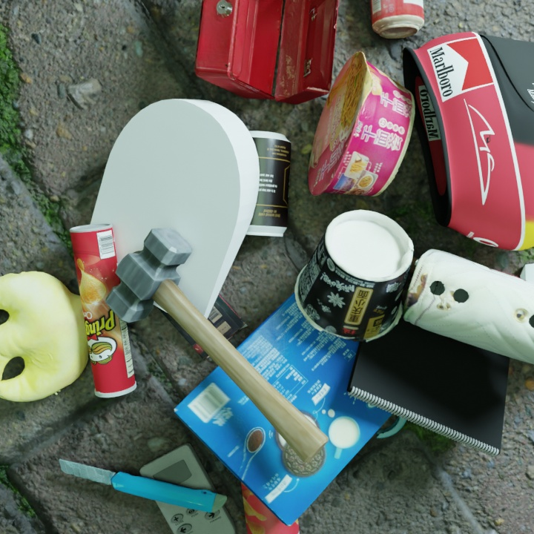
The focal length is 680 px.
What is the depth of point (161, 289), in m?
0.763
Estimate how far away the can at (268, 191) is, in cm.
86.9
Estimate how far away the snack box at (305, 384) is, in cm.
84.9
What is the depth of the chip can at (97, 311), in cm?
86.2
